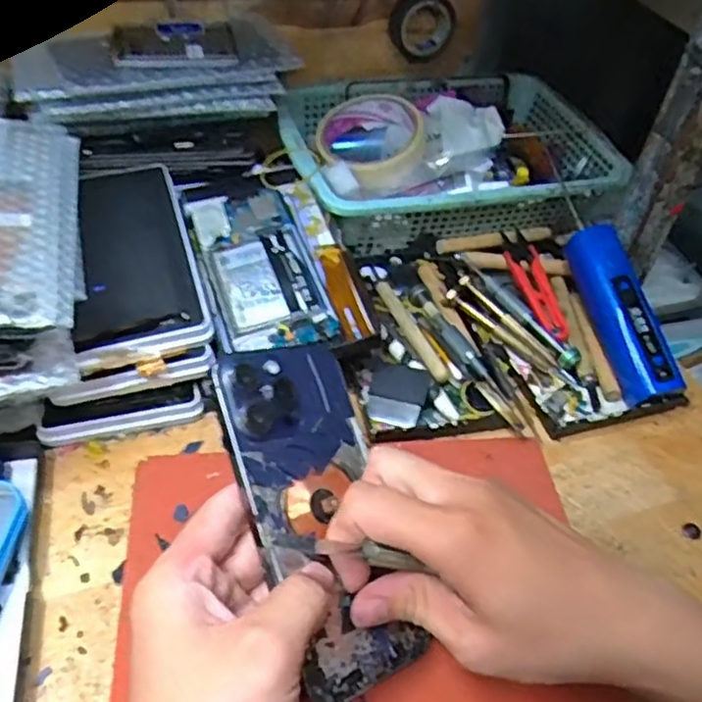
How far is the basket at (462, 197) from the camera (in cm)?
59.8
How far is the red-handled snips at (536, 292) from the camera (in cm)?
52.3
